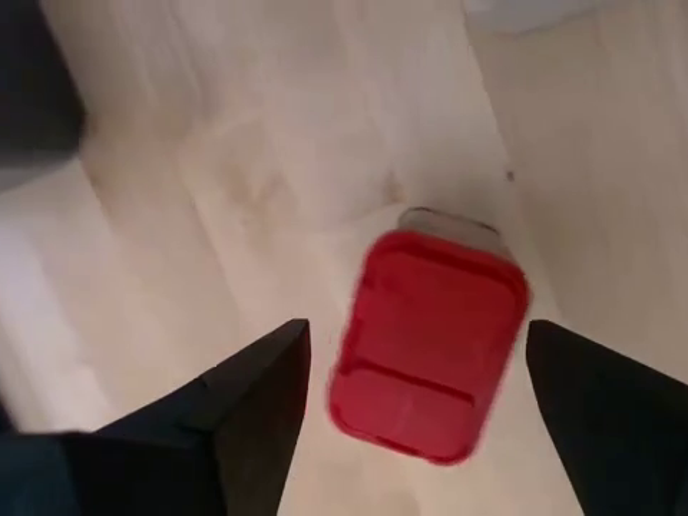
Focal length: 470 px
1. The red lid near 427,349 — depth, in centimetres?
roughly 12.8 centimetres
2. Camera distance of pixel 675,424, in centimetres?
roughly 5.8 centimetres
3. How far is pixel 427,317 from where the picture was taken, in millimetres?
roughly 126 millimetres
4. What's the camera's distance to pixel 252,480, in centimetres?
roughly 7.2 centimetres
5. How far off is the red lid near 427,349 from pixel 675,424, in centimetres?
roughly 7.3 centimetres
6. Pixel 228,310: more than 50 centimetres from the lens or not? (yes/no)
no
